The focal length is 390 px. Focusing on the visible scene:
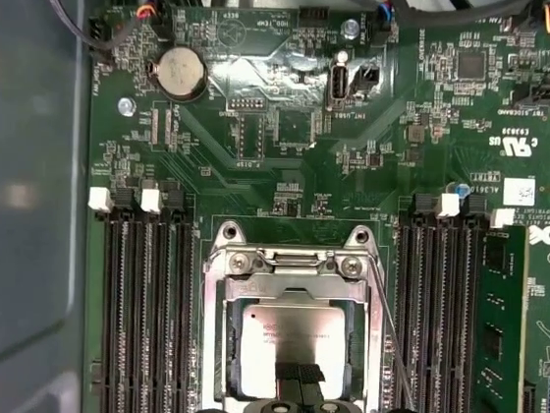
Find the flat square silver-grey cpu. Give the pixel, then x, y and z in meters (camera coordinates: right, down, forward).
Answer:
(294, 332), at (0.008, 0.051, 0.158)

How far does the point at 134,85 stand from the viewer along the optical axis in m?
0.17

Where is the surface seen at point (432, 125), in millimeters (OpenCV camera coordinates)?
(67, -34, 167)

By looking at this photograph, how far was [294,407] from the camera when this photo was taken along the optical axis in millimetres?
104

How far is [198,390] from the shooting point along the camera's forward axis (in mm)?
164

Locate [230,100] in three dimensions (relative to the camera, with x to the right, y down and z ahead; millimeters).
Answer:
(-19, -45, 167)

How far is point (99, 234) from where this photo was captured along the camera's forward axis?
0.538ft

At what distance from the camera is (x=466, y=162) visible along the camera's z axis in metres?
0.17

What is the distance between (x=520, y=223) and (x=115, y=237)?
0.17 m

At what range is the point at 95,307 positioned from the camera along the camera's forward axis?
16.4cm

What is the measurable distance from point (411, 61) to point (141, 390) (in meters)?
0.18

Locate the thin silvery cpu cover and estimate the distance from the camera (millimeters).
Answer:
[214, 336], 164 millimeters

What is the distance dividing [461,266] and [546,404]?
0.236 ft

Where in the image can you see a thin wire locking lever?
(388, 317)

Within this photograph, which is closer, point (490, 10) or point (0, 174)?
point (0, 174)

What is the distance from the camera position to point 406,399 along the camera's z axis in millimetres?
164

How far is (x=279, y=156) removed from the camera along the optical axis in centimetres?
16.6

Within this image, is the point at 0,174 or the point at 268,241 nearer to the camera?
the point at 0,174

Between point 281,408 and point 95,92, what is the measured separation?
0.14m
